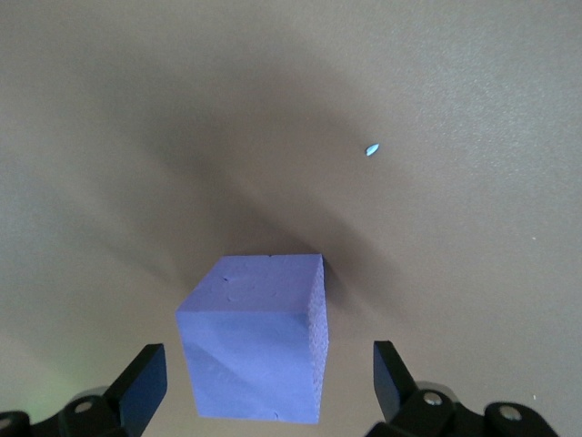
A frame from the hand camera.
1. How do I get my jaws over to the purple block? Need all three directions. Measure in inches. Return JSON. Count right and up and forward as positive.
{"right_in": -0.2, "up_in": 0.8, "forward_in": -0.7}
